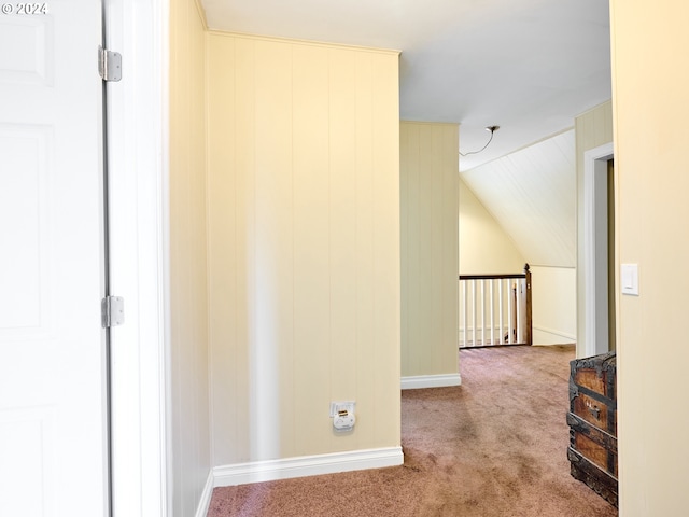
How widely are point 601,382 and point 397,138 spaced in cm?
169

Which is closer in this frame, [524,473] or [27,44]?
[27,44]

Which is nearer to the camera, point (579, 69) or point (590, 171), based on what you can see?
point (579, 69)

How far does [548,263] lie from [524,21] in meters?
4.48

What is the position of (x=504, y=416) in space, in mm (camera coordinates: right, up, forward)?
(1203, -1187, 2908)

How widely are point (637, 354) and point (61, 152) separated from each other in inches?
80.2

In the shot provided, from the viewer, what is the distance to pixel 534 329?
239 inches

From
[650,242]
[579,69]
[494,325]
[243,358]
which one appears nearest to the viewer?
[650,242]

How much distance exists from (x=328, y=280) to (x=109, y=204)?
1218 mm

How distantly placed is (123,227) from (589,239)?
3643 millimetres

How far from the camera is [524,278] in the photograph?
5449mm

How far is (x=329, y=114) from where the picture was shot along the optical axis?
2191mm

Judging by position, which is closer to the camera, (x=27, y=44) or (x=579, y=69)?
(x=27, y=44)

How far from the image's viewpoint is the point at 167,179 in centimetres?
132

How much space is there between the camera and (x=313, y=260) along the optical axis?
219cm

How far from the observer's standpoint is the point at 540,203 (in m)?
5.02

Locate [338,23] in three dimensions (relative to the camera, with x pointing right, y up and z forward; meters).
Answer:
(-0.03, 1.23, 2.02)

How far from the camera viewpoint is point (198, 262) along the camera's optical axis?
186cm

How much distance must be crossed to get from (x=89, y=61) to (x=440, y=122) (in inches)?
120

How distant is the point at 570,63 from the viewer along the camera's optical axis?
251 centimetres

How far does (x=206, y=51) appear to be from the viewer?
205 centimetres

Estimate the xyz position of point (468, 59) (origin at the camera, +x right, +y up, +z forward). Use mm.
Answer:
(795, 1269, 2469)

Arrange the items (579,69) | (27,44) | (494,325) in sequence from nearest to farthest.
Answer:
1. (27,44)
2. (579,69)
3. (494,325)
